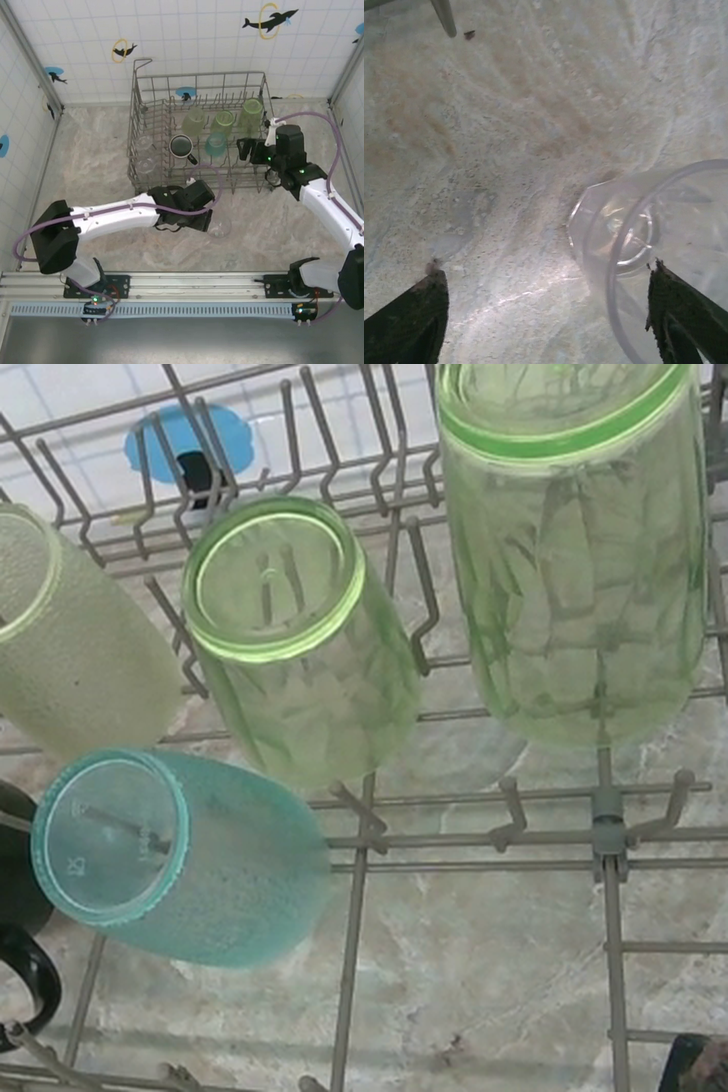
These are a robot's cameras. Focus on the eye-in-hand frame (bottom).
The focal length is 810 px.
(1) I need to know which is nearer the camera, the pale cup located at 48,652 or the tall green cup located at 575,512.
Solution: The tall green cup is closer.
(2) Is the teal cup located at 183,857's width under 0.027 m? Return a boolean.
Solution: false
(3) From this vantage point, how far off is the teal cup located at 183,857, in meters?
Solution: Depth: 0.229 m.
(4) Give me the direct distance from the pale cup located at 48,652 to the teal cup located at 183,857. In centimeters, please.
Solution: 10.8 cm
